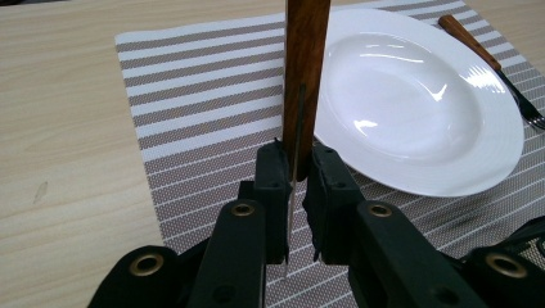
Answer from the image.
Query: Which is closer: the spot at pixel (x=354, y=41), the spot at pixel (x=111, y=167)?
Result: The spot at pixel (x=111, y=167).
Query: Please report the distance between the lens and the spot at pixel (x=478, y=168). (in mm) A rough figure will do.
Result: Roughly 210 millimeters.
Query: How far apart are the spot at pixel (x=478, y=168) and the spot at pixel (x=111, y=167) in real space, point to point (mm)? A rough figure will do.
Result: Roughly 278 millimeters.
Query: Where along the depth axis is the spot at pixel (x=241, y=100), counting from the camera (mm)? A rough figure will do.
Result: Roughly 254 millimeters.
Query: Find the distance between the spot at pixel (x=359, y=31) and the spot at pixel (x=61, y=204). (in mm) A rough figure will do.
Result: Roughly 295 millimeters.
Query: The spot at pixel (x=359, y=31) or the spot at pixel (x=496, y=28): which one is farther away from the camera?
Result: The spot at pixel (x=496, y=28).
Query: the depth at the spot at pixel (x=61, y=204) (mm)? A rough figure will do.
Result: Roughly 190 millimeters.
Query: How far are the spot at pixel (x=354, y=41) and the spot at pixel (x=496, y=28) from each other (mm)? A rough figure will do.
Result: Roughly 240 millimeters.
